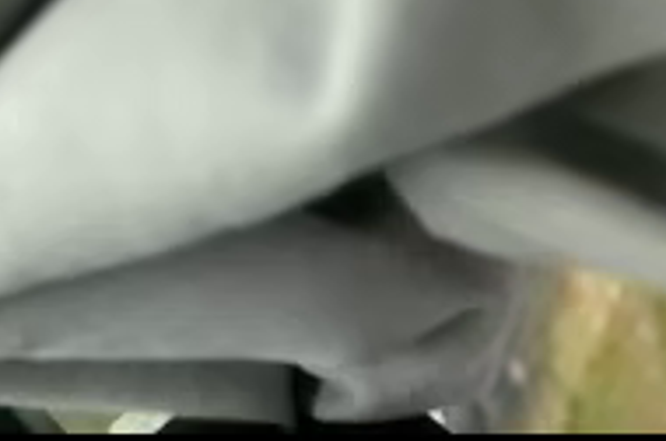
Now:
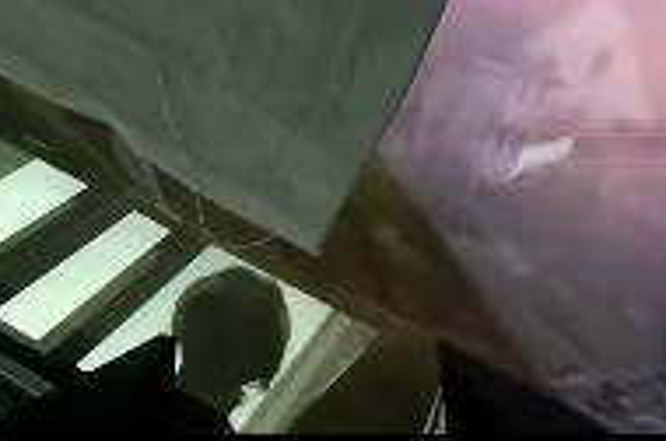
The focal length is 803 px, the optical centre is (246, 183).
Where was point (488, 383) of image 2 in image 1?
on the gripper
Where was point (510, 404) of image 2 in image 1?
on the gripper
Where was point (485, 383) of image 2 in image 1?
on the gripper
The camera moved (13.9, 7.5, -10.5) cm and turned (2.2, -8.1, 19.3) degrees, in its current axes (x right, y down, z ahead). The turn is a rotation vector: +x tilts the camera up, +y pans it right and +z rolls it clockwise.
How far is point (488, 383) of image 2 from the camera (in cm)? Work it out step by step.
Match in image 1: it moves with the camera, so can't triangulate
Estimated depth ~ 13.9 cm
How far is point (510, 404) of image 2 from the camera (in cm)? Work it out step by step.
Match in image 1: it moves with the camera, so can't triangulate
Estimated depth ~ 12.8 cm
